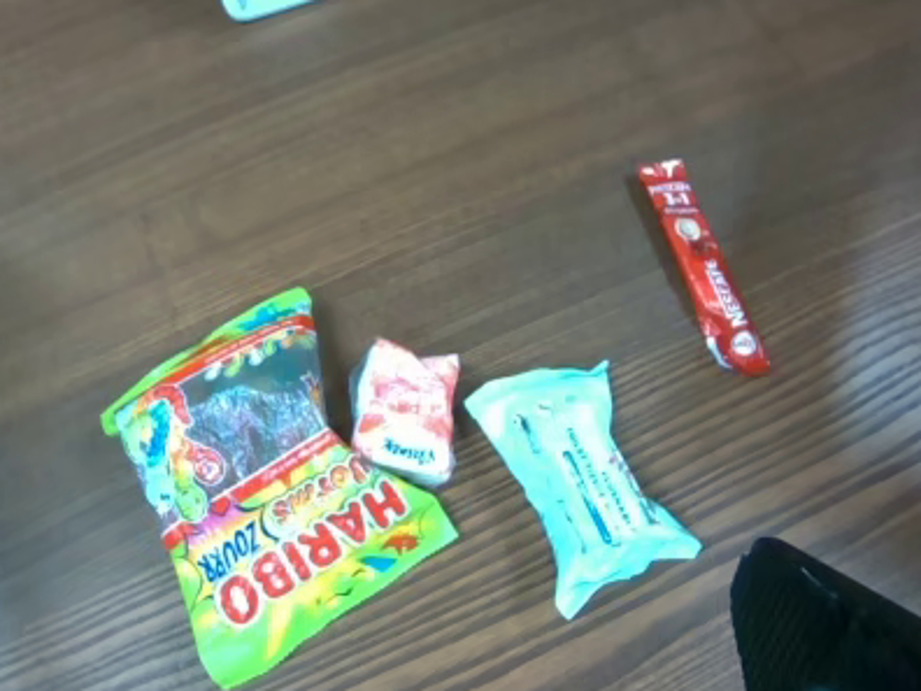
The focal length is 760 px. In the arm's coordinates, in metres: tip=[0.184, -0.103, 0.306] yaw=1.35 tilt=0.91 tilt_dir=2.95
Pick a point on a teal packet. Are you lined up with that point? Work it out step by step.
Teal packet: at (543, 408)
Where the gripper would land if lowered straight down: (376, 657)
Error right in the image ≈ 0.089 m
Error up in the image ≈ 0.121 m
Image right, in the arm's axes = (cos(yaw), sin(yaw)) = (cos(1.35), sin(1.35)) = (0.219, 0.976)
Image up, in the arm's axes = (-sin(yaw), cos(yaw)) = (-0.976, 0.219)
Move = error right × image right + error up × image up = 0.089 × (0.219, 0.976) + 0.121 × (-0.976, 0.219) = (-0.099, 0.113) m
New position = tip + move = (0.184, -0.103) + (-0.099, 0.113) = (0.085, 0.010) m
Distance to move = √((-0.099)² + 0.113²) = 0.150 m
Lined up (within 0.02 m)? 0.150 ≥ 0.02, so no
